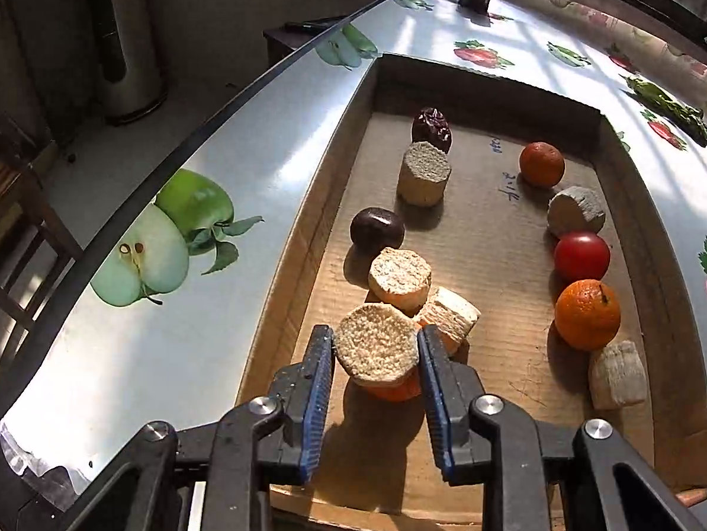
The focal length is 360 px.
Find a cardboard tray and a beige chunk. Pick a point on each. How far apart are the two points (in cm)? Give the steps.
Cardboard tray: at (487, 245), depth ~ 19.1 cm
Beige chunk: at (424, 168), depth ~ 19.4 cm
Gap across the image ~ 5.4 cm
Depth gap = 19.4 - 19.1 = 0.3 cm
Straight-line distance = sqrt(gap across the image**2 + depth gap**2) = sqrt(5.4**2 + 0.3**2) = 5.4 cm
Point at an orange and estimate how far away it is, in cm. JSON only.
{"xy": [585, 310], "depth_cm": 14.0}
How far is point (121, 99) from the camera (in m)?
1.31
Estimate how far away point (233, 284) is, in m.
0.16
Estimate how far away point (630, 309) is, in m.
0.17
